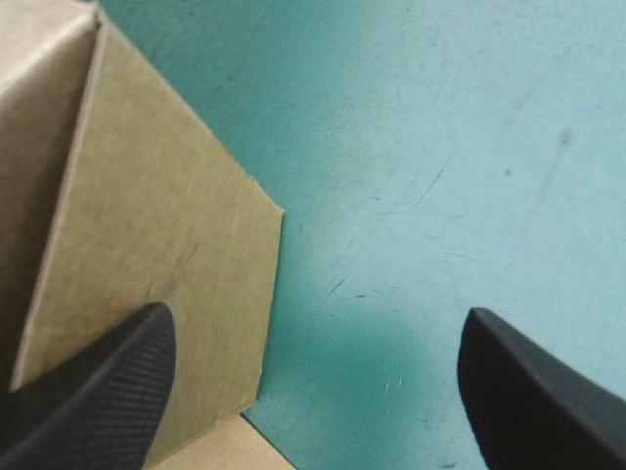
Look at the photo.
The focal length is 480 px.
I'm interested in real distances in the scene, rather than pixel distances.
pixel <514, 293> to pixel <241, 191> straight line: 6.2 in
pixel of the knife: knife not visible
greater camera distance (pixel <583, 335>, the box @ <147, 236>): pixel <583, 335>
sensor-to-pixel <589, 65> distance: 11.0 in
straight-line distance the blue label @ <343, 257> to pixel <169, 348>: blue label not visible
